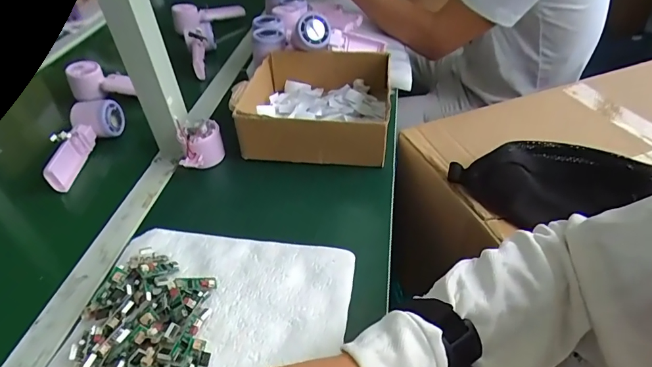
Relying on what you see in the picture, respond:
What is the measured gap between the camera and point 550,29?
0.73m

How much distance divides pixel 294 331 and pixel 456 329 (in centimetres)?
14.9

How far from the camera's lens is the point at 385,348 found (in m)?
0.27

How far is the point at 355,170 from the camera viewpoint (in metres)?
0.54

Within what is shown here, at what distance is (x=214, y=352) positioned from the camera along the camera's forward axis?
35.5 centimetres

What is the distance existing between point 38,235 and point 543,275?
883 millimetres

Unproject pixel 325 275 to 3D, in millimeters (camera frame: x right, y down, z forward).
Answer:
(-1, 92, 409)

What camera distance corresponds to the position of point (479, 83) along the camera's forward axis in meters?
0.90

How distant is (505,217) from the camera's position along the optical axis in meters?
0.48

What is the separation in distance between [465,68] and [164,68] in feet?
2.12

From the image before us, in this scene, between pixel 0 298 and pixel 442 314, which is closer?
pixel 442 314

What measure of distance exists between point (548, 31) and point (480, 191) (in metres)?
0.44

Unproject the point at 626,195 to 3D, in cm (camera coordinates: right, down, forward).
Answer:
(33.5, 1.3, 45.5)

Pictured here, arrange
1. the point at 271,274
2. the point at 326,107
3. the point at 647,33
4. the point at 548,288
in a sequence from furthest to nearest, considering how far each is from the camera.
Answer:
the point at 647,33 → the point at 326,107 → the point at 271,274 → the point at 548,288

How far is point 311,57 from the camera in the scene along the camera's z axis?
2.171 feet

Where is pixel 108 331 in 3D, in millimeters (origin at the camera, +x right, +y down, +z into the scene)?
(-191, 130, 357)

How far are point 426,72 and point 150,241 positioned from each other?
2.766ft

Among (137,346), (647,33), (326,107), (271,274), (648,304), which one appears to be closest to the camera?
(648,304)

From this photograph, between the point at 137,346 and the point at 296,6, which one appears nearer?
the point at 137,346

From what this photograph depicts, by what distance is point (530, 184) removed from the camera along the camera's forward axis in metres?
0.47

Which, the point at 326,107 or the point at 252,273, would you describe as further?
the point at 326,107

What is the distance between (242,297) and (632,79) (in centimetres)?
74.5

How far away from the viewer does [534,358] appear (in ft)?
1.04
